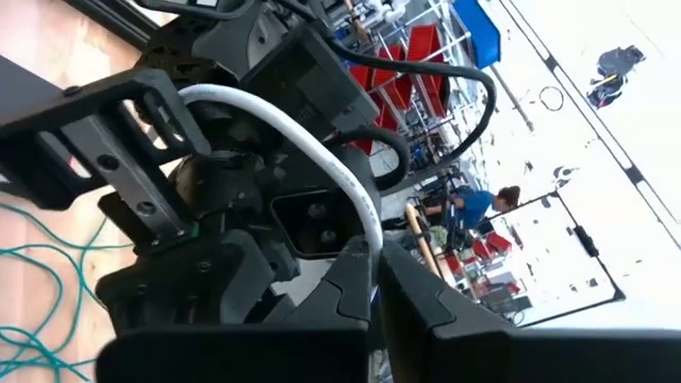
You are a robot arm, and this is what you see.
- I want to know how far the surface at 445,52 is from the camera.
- 301.5 cm from the camera.
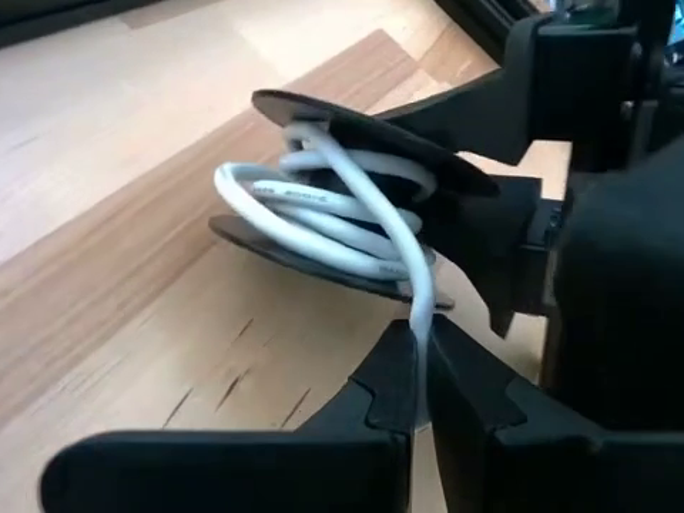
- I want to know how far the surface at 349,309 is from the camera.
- 15.2 cm from the camera.
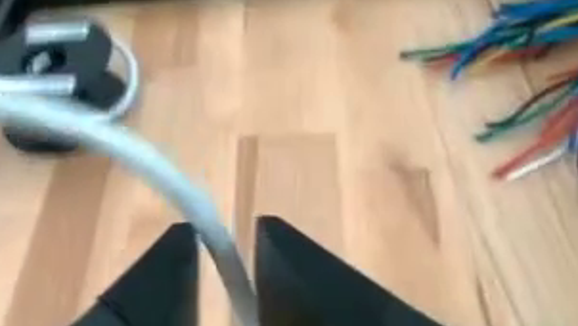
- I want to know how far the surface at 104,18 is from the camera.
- 36.0 cm from the camera.
